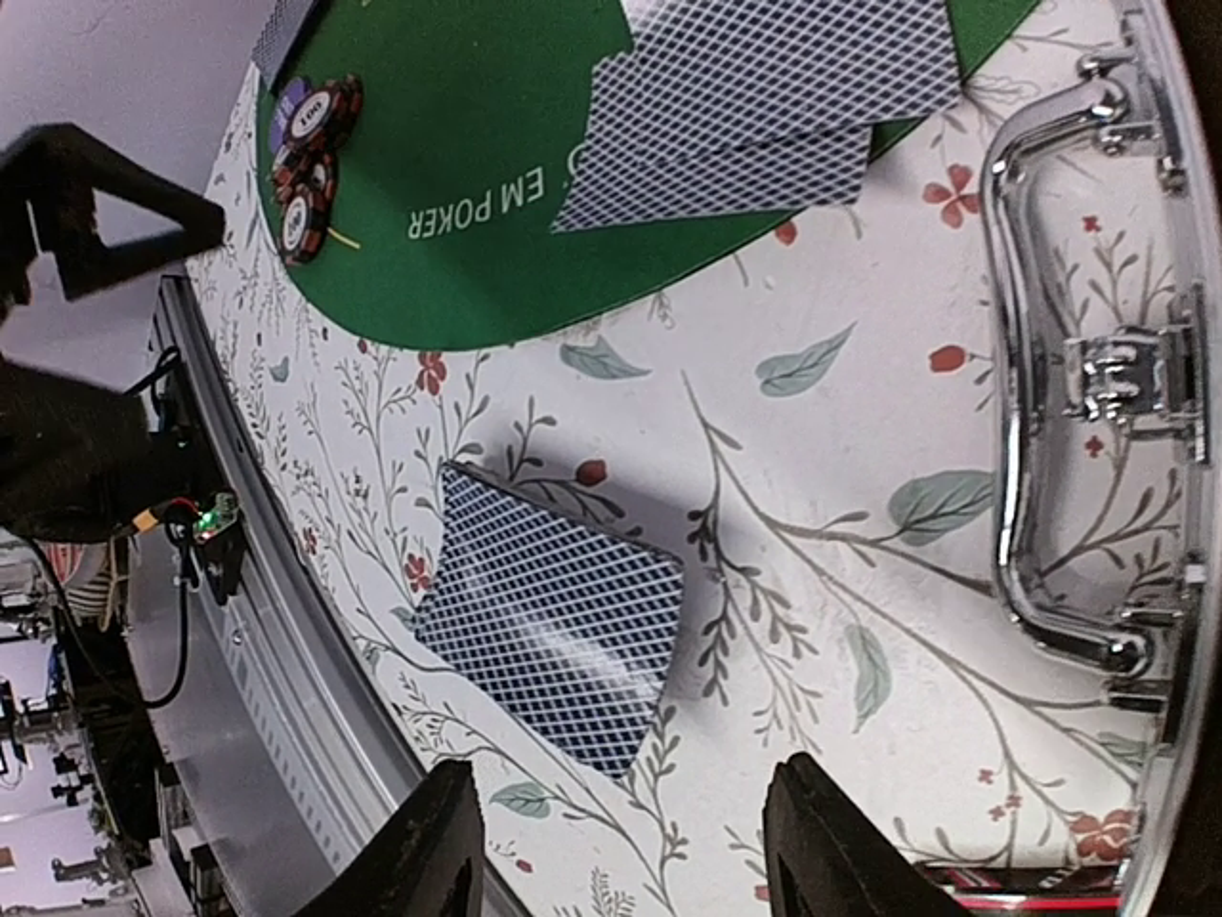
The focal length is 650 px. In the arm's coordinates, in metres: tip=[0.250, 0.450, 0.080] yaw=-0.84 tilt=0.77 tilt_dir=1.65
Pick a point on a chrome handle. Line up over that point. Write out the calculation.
Chrome handle: at (1066, 119)
Where the gripper would land: (796, 666)
Error right in the image ≈ 0.069 m
Error up in the image ≈ 0.110 m
Image right, in the arm's axes = (cos(yaw), sin(yaw)) = (cos(-0.84), sin(-0.84)) = (0.667, -0.745)
Image up, in the arm's axes = (-sin(yaw), cos(yaw)) = (0.745, 0.667)
Move = error right · image right + error up · image up = 0.069 · (0.667, -0.745) + 0.110 · (0.745, 0.667) = (0.128, 0.022) m
Goal = tip + move = (0.250, 0.450) + (0.128, 0.022) = (0.378, 0.472) m
Distance to move = √(0.128² + 0.022²) = 0.130 m
Lined up already (within 0.02 m)? 0.130 ≥ 0.02, so no
